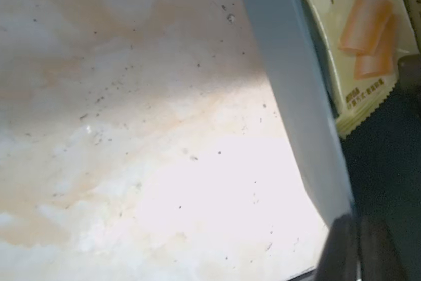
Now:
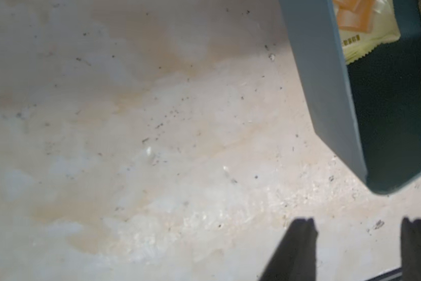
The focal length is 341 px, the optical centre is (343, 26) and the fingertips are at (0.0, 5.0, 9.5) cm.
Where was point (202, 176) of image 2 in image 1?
[156, 154]
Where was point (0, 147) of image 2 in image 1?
out of view
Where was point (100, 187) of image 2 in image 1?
[32, 172]
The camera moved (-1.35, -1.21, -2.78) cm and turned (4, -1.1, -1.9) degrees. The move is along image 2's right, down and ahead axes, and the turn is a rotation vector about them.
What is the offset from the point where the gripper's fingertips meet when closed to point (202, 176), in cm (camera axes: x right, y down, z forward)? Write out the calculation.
In image 1: (156, 154)
Lens distortion: small
Without the rotation = (156, 154) rotated by (-4, 1.1, 1.9) degrees = (155, 174)
Shift in x = 155 - 202 = -47 px
Pixels from centre = 155 - 343 = -188 px
Depth = (focal length × move right - pixels from centre × move ahead) / shift = (341 × (-1.35) - (-188) × (-2.78)) / (-47) = (-460.35 - 522.64) / (-47) = -982.99 / (-47) = 20.9 cm
Right of the camera ≈ -8.7 cm
Down from the camera ≈ 8.6 cm
Offset = (right, down, depth) - fingertips = (-8.7, 8.6, 20.9) - (0.0, 5.0, 9.5) = (-8.7, 3.6, 11.4) cm
Between the fingers? no
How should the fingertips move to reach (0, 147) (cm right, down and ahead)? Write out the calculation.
In image 1: out of view, so can't triangulate
Estimated depth ≈ 17.2 cm
Right of the camera ≈ -17.4 cm
Down from the camera ≈ 5.7 cm
Offset = (right, down, depth) - fingertips = (-17.4, 5.7, 17.2) - (0.0, 5.0, 9.5) = (-17.4, 0.7, 7.7) cm
Between the fingers? no
